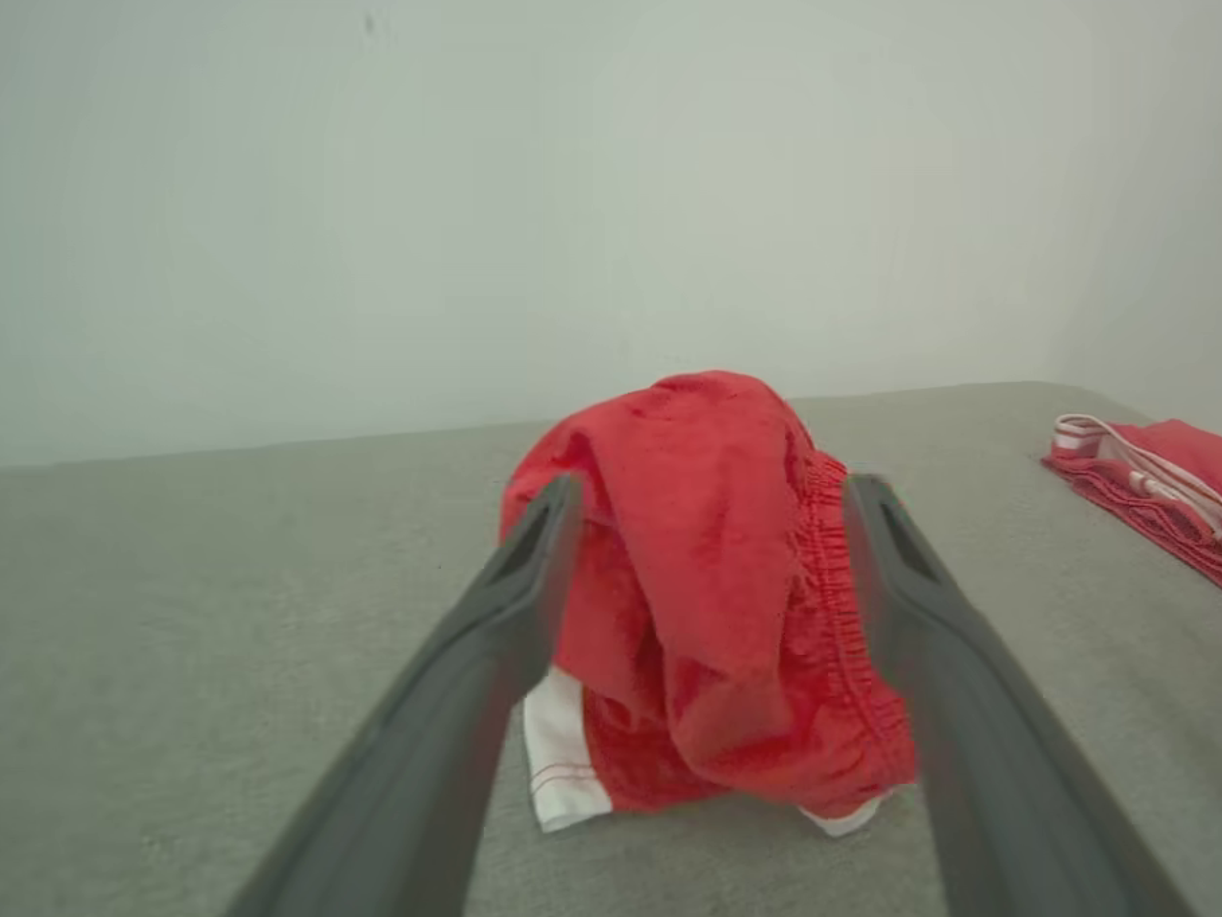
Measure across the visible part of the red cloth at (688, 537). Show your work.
Real size ≈ 13.0 cm
Endpoints: (633, 392), (789, 802)
Size in pixels = √((789 − 633)² + (802 − 392)²) = 439 px
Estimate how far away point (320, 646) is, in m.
0.245
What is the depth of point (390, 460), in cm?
37.5
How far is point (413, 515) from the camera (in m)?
0.324
